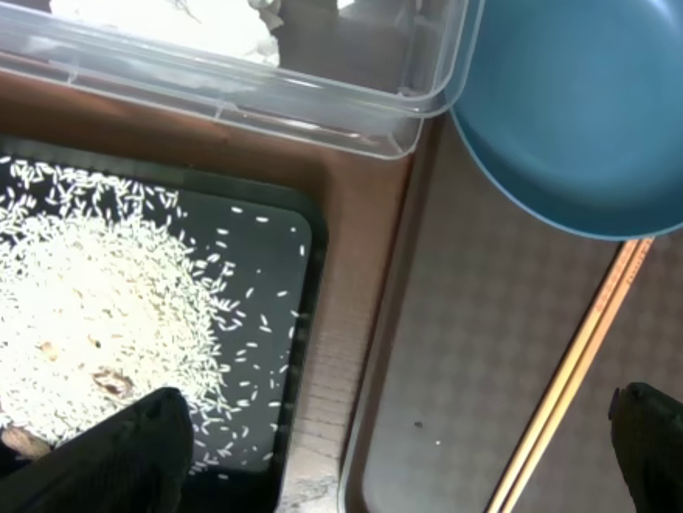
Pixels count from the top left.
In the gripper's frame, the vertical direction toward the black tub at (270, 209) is down.
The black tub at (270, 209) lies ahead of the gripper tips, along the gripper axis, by 0.21 m.
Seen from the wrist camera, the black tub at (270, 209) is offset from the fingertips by 0.08 m to the left.
